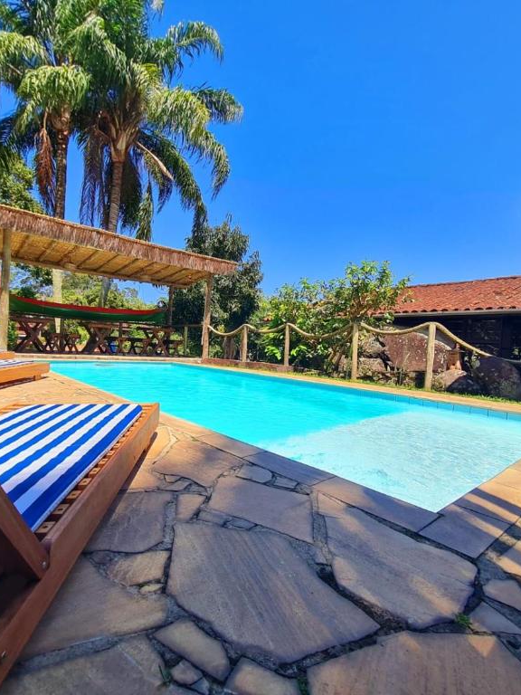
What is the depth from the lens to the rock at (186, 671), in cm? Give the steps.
Opposite edges: (175, 665), (195, 683)
True span parallel to the image plane: about 6.6 cm
Span in the image = sqrt((195 - 175)^2 + (683 - 665)^2) = 27 px
Focal length: about 390 px
Depth = focal length * true span / span in the image = 390 * 6.6 / 27 = 95.3 cm
